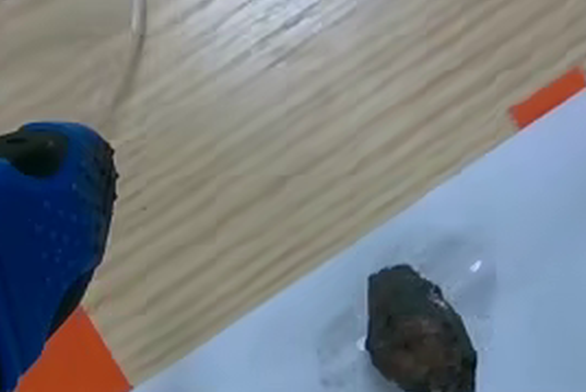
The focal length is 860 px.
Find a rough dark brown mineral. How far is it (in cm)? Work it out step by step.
Position in the image: (423, 353)
Edge pixels: (368, 331), (469, 335)
Apparent size = sqrt((469 - 368)**2 + (335 - 331)**2) = 101 px
Real size ~ 2.0 cm
Distance from the camera = focal length * real size / apparent size = 860 * 2.0 / 101 = 17.0 cm
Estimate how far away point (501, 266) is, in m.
0.180
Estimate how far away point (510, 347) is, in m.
0.178
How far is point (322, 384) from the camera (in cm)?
17.5
